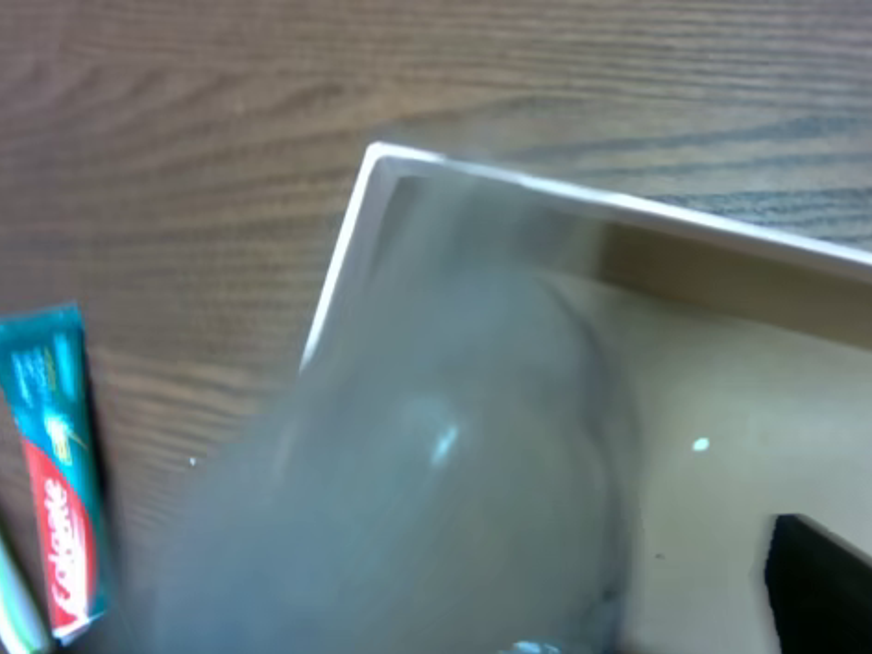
Prompt: If arms enter from the left and right edges of the photo and the nearer arm always does the grasp, should the right arm take the toothpaste tube?
Options: no | yes
Response: no

Prompt: After a pan to centre the toothpaste tube that goes twice as far as needed, on which side of centre does the toothpaste tube end up, right or left?
Options: right | left
Response: right

